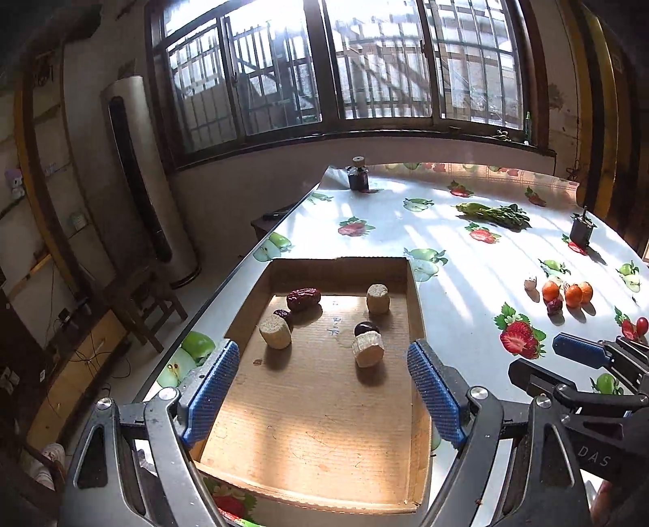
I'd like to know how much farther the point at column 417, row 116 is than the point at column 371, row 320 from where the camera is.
34.0 in
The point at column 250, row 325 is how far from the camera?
11.8 in
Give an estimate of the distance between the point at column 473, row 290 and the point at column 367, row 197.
16.2 in
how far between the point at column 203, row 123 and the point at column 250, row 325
74.6 in
